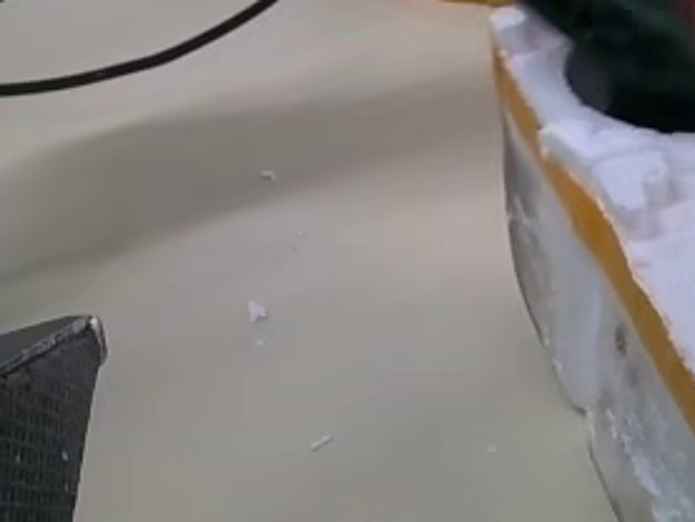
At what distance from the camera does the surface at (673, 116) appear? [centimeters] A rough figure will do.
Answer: I'd say 26 centimeters.
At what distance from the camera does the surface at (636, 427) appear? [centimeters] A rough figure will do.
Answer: I'd say 25 centimeters.
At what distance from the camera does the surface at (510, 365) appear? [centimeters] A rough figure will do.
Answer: I'd say 35 centimeters.
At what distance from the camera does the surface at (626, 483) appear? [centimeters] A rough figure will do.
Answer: I'd say 27 centimeters.
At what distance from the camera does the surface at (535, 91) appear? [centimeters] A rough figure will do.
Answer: I'd say 28 centimeters.
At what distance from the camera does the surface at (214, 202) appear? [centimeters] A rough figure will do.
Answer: I'd say 43 centimeters.
